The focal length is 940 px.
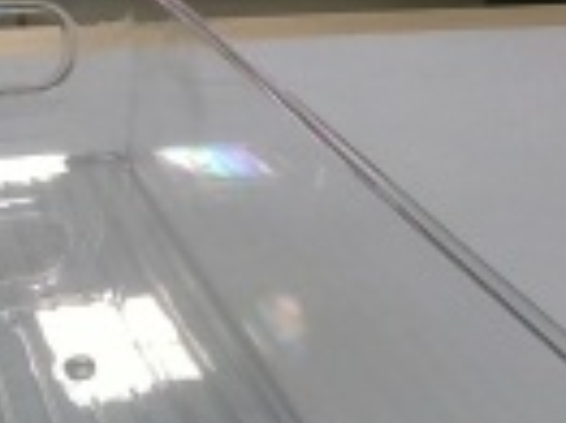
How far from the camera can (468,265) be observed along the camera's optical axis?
16.7 centimetres

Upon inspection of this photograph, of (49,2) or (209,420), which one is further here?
(49,2)

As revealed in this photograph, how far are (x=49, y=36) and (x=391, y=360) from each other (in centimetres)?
19.0

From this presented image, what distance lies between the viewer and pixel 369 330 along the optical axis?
202 mm

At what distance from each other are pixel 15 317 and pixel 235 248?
0.211 feet

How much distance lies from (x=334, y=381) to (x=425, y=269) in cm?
5.4

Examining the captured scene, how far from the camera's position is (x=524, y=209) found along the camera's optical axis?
35.5cm

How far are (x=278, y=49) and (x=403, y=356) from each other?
313 mm

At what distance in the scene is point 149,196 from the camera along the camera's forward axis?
328 millimetres

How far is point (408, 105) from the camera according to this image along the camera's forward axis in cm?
43.6

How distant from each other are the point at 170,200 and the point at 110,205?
0.02m

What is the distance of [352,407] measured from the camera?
21.5cm

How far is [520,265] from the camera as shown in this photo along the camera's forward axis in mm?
318

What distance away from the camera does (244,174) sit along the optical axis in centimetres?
25.2

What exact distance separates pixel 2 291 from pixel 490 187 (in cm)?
19.2

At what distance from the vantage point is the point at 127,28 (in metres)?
0.33

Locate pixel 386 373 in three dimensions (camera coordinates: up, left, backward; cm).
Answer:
(-3.4, -2.2, -19.9)

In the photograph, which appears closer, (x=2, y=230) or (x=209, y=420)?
(x=209, y=420)

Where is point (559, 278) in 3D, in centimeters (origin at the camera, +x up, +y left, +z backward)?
(-2.2, -9.1, -31.3)

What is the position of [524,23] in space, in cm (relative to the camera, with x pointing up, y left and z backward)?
(13.0, -16.7, -64.8)
